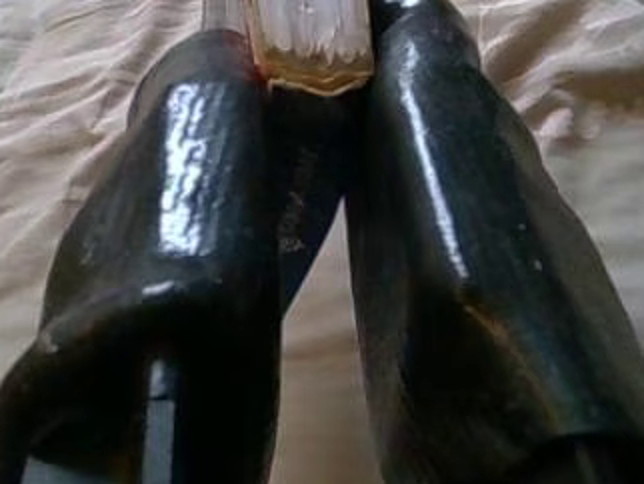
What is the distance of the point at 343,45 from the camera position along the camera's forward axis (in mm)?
76

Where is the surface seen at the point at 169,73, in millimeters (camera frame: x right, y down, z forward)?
(-14, -16, 73)

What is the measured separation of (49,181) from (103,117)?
0.04 meters

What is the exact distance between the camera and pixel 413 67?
0.07 m

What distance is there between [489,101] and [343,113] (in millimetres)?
14

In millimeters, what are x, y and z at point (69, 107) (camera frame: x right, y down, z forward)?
(-142, -75, 438)

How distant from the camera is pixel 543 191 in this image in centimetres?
7.2

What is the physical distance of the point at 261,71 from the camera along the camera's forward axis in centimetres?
7.5

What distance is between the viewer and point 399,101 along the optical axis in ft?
0.23

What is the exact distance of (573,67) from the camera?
14.39 inches

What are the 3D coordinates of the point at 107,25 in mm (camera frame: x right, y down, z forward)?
(-131, -130, 469)

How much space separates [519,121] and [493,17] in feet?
1.12

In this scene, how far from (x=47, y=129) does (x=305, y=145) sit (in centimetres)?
39.0

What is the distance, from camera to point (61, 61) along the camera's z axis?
462 mm

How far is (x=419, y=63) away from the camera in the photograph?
0.07 m

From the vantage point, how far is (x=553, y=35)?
1.235 feet
